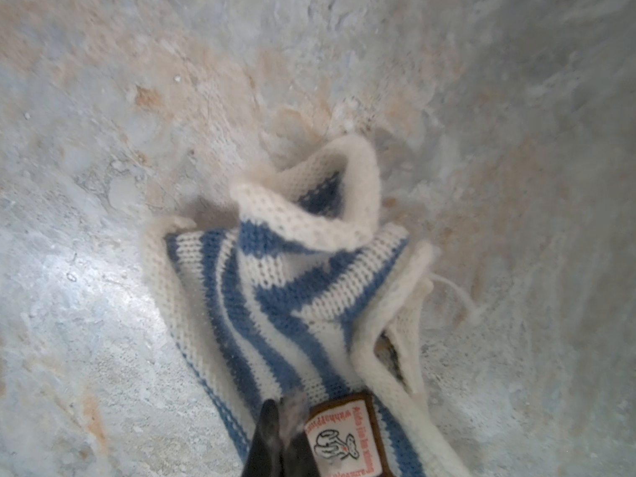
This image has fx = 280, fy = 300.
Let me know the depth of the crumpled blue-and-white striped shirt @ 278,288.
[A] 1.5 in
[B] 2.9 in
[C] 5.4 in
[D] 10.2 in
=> [B]
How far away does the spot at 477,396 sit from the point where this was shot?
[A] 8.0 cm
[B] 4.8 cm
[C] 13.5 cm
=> [C]
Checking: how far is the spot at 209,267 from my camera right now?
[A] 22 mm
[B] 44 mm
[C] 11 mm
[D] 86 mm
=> [D]
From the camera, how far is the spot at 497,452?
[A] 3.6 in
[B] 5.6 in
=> [B]
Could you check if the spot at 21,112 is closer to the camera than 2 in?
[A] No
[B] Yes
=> [A]
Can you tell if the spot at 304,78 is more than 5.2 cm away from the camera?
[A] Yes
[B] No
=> [A]
